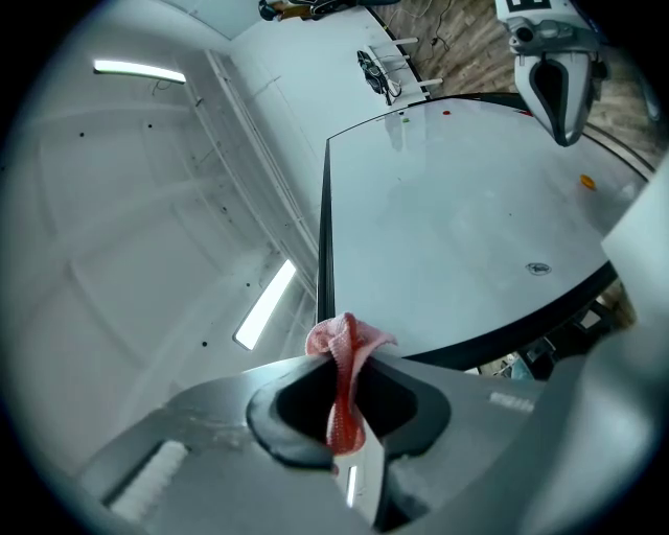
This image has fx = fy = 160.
(1) which one closer to camera, point column 424, row 212 or the cloth?
Solution: cloth
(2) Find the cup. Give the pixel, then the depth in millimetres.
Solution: Not found.
